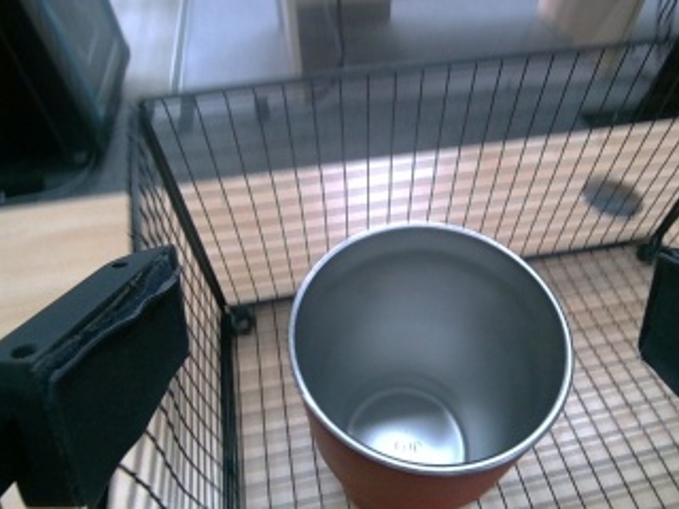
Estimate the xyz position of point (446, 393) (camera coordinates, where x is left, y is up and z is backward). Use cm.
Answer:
(-5.4, -6.9, -22.7)

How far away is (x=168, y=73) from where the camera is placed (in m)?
1.70

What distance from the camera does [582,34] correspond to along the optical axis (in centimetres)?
180.8

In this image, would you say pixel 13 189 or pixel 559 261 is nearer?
pixel 559 261

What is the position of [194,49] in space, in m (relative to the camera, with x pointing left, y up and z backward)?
(0.559, 0.792, -1.809)

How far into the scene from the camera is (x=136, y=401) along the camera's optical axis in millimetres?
72

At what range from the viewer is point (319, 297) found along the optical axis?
0.16 metres

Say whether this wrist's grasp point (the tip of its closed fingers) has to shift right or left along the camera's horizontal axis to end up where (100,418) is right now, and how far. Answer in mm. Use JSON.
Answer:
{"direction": "left", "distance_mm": 48}

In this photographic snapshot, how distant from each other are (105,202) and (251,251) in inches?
5.35

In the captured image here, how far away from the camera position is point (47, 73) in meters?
1.10

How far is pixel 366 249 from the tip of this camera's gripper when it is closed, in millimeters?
57

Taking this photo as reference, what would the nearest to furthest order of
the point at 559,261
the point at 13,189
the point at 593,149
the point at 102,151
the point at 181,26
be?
the point at 559,261 < the point at 593,149 < the point at 13,189 < the point at 102,151 < the point at 181,26

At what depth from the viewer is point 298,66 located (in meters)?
1.51

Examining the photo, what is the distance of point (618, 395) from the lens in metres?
0.26

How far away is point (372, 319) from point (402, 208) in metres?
0.19

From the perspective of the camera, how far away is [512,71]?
1559mm

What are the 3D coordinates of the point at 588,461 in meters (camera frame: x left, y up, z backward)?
(-0.137, -0.114, -0.243)

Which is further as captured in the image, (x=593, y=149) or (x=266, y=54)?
(x=266, y=54)

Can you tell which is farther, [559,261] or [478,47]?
[478,47]

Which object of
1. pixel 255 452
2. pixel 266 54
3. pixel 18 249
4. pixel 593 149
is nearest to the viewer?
pixel 255 452

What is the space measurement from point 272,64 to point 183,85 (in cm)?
32.8

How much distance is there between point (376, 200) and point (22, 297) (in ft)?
0.87

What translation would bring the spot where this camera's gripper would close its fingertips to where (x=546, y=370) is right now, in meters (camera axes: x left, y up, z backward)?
(-0.051, -0.036, -0.036)

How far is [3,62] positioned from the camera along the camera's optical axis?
3.361ft

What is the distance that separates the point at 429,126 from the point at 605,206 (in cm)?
89.4

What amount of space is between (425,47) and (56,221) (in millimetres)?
1739

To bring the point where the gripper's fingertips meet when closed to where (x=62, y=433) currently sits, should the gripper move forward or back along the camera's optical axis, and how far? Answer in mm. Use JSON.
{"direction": "back", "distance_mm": 53}
